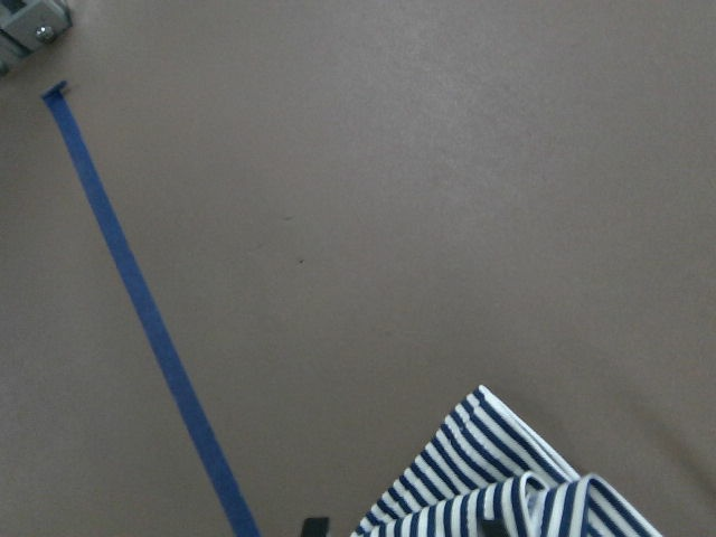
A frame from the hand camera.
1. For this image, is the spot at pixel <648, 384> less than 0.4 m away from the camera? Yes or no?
Yes
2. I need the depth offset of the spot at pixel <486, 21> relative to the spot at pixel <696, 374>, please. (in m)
~0.050 m
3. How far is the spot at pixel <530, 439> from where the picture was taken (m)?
~0.186 m
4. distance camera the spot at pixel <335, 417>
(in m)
~0.210 m
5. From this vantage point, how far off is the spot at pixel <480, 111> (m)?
~0.229 m
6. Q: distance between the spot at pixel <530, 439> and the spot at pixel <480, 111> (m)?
~0.138 m
